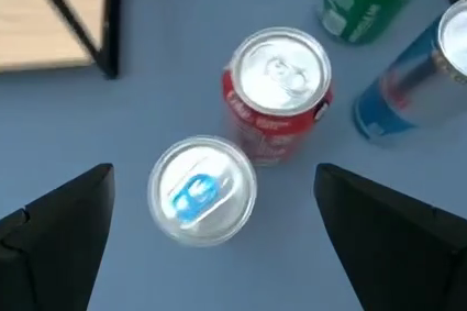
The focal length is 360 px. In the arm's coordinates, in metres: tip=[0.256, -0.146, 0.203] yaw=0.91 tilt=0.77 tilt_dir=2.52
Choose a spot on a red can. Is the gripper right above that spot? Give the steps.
Red can: at (278, 91)
Going straight down, the gripper lands at: (209, 208)
Gap right in the picture ≈ 0.041 m
Gap up in the picture ≈ 0.066 m
Picture right, in the arm's axes = (cos(yaw), sin(yaw)) = (cos(0.91), sin(0.91)) = (0.614, 0.790)
Picture up, in the arm's axes = (-sin(yaw), cos(yaw)) = (-0.790, 0.614)
Move = gap right × picture right + gap up × picture up = 0.041 × (0.614, 0.790) + 0.066 × (-0.790, 0.614) = (-0.027, 0.073) m
New position = tip + move = (0.256, -0.146) + (-0.027, 0.073) = (0.229, -0.073) m
Distance to move = √((-0.027)² + 0.073²) = 0.078 m
Lined up (within 0.02 m)? 0.078 ≥ 0.02, so no
